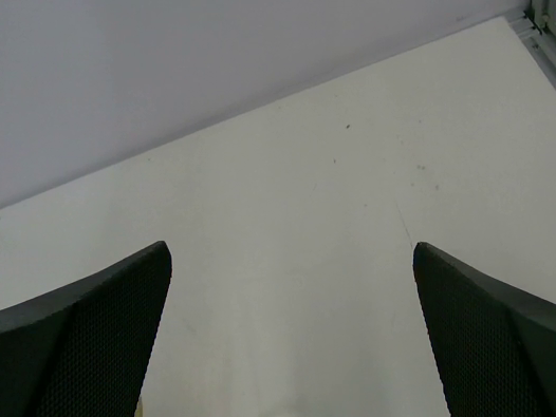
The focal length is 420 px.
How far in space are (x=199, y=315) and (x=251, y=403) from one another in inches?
5.39

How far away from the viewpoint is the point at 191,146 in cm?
74.0

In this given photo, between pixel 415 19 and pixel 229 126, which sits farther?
pixel 229 126

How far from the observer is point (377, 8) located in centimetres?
59.9

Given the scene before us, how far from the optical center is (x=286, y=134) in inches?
25.43

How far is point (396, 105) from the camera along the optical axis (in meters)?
0.579

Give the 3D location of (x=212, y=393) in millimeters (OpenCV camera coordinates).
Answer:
(-73, 209, 473)

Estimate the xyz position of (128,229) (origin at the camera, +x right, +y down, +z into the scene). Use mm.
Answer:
(-246, 35, 693)

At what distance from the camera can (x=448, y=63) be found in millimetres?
578

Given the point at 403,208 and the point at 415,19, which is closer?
the point at 403,208

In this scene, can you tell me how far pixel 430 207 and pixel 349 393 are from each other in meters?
0.223

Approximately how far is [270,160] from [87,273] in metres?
0.348

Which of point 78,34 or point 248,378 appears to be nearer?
point 248,378

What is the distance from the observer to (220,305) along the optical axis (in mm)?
532

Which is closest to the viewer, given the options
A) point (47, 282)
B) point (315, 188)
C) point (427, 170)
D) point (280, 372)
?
point (280, 372)

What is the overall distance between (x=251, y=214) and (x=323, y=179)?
114 mm

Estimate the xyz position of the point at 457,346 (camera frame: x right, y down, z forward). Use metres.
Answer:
(0.048, 0.037, 0.108)

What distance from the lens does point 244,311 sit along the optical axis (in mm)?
511

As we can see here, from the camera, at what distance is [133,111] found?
731mm

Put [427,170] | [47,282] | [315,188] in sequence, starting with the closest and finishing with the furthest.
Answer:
[427,170] → [315,188] → [47,282]

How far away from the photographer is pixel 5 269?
2.579 ft

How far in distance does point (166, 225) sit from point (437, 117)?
16.94 inches

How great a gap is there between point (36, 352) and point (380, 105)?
1.902 ft
